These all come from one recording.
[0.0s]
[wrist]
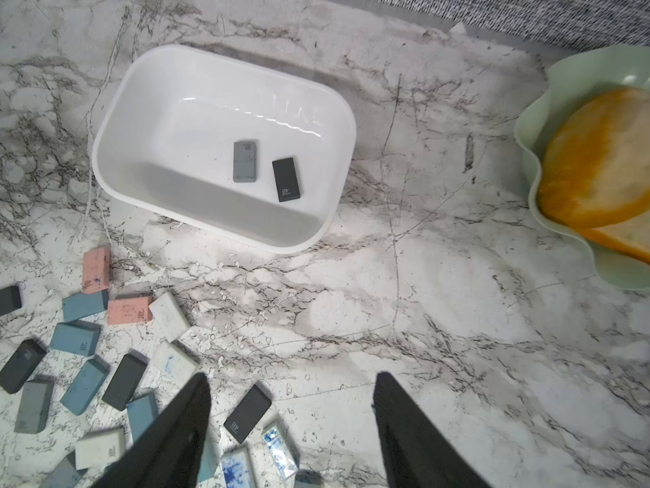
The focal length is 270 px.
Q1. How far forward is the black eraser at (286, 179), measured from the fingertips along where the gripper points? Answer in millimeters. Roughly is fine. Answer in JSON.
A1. {"answer_mm": 246}

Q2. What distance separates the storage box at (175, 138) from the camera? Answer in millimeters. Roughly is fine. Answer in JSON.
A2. {"answer_mm": 343}

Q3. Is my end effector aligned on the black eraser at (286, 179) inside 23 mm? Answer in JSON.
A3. {"answer": true}

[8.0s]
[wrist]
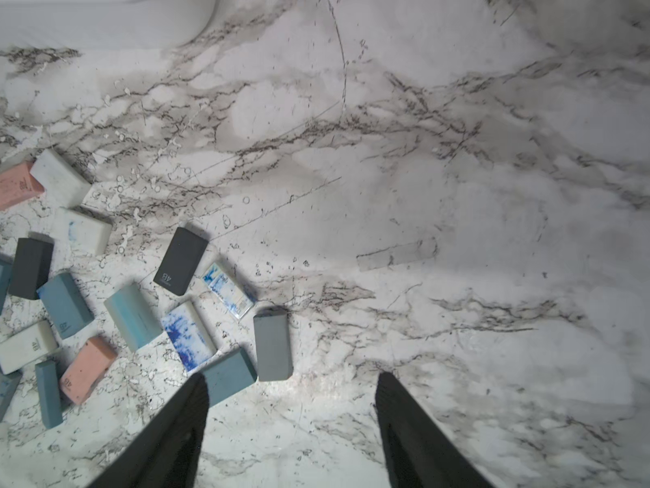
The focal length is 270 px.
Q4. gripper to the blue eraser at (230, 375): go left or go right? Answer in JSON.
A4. {"answer": "left"}

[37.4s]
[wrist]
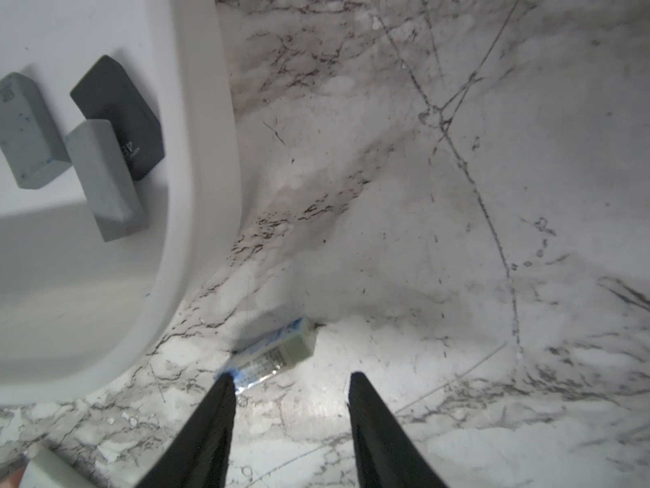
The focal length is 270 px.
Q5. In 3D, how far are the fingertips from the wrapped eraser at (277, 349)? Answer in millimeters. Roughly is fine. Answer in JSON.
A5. {"answer_mm": 18}

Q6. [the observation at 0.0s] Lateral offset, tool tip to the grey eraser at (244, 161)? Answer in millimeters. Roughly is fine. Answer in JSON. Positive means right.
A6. {"right_mm": -60}

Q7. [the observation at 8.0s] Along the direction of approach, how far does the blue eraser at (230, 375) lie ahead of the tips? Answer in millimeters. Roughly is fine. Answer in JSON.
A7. {"answer_mm": 78}

